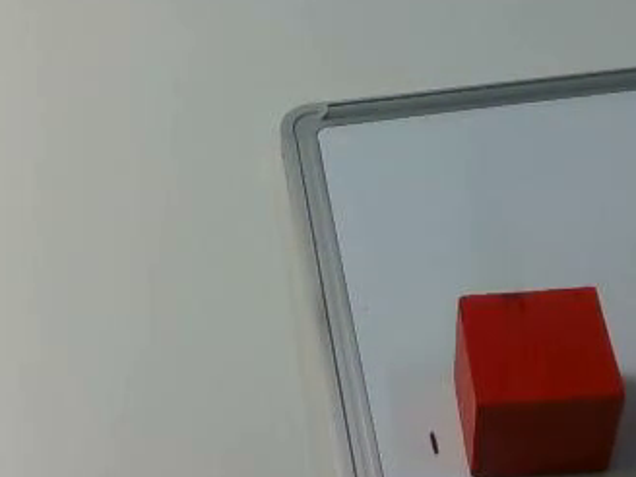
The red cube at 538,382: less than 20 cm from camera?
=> No.
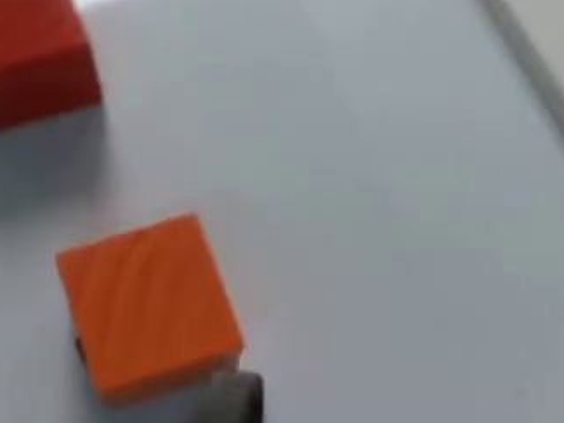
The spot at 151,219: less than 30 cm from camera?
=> No.
